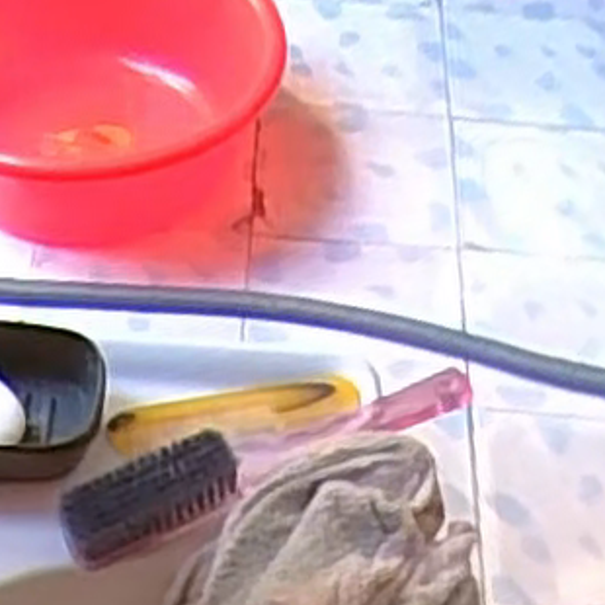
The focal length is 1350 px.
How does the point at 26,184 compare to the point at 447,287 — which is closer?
the point at 26,184

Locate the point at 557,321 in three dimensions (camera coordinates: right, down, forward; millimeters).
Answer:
(350, 27, 1902)

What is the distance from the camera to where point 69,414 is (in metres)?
0.727

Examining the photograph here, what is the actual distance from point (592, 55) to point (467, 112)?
0.324 metres

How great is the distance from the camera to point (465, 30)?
2381 millimetres

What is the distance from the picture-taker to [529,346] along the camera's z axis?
1874 mm

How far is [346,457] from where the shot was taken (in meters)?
0.693

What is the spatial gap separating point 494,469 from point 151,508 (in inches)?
44.24

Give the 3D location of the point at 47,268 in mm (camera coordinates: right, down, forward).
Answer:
(-361, -48, 1900)

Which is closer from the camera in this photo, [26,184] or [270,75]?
[26,184]

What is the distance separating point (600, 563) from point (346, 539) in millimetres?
1022

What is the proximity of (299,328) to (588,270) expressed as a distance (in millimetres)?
453

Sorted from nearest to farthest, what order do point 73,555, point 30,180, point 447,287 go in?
point 73,555 < point 30,180 < point 447,287

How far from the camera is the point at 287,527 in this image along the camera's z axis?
66.4cm

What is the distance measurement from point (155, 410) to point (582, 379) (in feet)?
3.951

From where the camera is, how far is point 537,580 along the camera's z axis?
165.1 centimetres

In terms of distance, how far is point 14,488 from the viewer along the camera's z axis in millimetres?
689

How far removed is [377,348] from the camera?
1838 millimetres

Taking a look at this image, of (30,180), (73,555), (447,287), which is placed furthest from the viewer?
(447,287)

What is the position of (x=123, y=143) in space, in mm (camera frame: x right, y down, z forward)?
(-285, -252, 2153)

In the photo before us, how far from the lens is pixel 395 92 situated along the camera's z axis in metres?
2.307

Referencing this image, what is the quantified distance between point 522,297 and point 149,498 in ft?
4.327

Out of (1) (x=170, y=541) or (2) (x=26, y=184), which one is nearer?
(1) (x=170, y=541)
